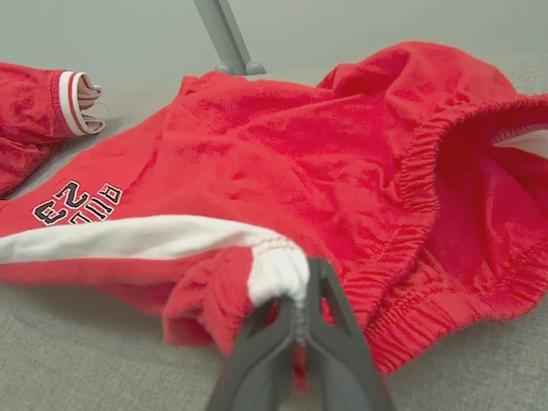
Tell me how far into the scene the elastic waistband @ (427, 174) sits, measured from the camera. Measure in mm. 153
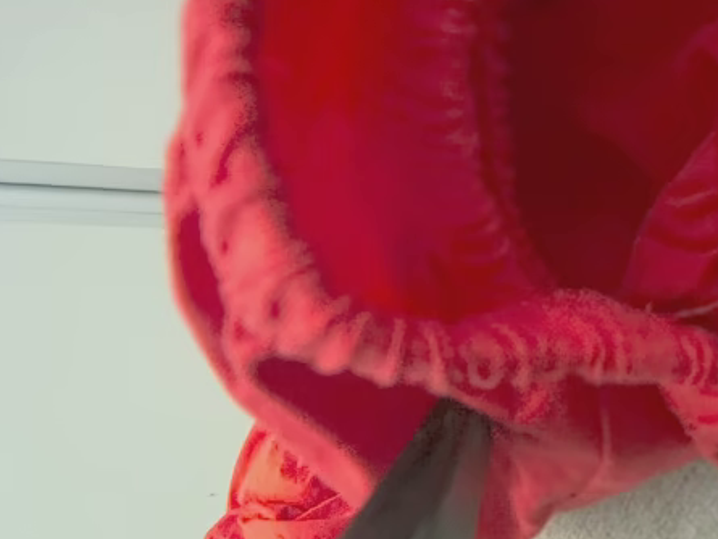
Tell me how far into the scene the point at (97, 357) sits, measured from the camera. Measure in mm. 1001
